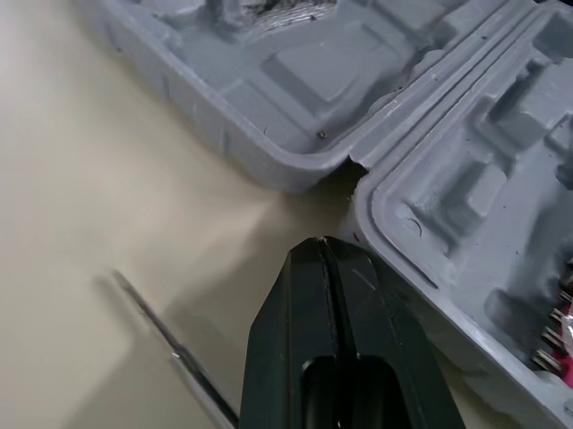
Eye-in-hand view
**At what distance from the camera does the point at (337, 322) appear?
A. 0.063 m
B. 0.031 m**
A

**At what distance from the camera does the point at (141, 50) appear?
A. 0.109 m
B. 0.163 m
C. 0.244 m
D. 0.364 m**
A

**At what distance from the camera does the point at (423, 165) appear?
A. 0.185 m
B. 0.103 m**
B

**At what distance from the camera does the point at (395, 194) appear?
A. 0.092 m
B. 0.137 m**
A

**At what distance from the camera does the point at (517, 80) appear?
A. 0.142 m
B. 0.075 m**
A

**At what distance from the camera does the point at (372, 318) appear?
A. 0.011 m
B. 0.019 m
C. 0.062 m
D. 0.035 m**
C

